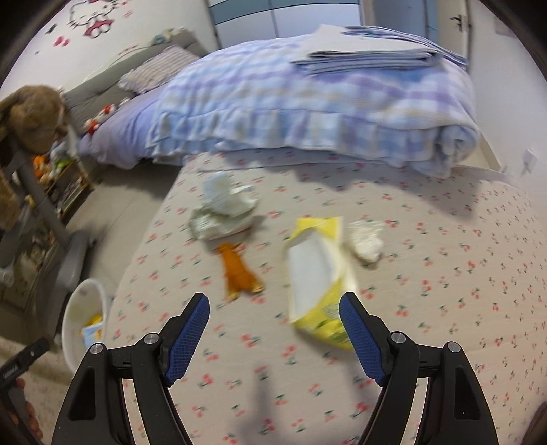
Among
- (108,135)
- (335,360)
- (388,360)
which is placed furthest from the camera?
(108,135)

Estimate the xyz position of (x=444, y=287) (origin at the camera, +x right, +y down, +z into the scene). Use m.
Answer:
(0.192, 0.053, 0.178)

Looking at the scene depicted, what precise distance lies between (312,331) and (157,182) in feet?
3.499

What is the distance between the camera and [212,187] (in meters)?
0.210

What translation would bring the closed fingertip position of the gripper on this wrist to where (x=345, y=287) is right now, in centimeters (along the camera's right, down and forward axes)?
(4.9, -0.3, 1.3)

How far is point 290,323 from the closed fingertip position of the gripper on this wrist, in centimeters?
8.1

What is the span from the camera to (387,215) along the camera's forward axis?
9.58 inches

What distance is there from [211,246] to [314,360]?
0.180 m

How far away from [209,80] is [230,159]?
0.181m

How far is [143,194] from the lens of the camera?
2.969ft

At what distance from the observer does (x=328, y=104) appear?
0.228 metres

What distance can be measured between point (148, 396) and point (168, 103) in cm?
49.9

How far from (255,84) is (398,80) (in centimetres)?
21.3

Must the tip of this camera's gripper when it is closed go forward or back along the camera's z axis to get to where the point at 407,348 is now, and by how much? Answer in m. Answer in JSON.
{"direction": "back", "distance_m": 0.067}

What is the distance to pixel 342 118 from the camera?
0.228m

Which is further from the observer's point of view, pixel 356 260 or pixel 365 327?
pixel 356 260

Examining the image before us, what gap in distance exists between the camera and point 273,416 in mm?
146

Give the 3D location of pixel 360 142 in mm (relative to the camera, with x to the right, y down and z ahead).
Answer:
(114, -132, 243)

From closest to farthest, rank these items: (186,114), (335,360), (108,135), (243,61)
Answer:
(335,360) < (243,61) < (186,114) < (108,135)

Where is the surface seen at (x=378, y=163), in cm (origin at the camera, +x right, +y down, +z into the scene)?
(15.7, -11.9, 27.9)

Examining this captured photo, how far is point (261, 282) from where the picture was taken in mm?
223

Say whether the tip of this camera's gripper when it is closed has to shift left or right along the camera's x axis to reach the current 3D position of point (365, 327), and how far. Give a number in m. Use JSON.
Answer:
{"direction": "right", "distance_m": 0.037}

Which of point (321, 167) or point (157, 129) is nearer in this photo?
point (321, 167)

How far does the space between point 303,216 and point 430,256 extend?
0.556 feet

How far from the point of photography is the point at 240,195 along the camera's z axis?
0.770 ft

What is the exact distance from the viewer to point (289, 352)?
18.0 centimetres

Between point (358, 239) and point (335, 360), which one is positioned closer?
point (335, 360)
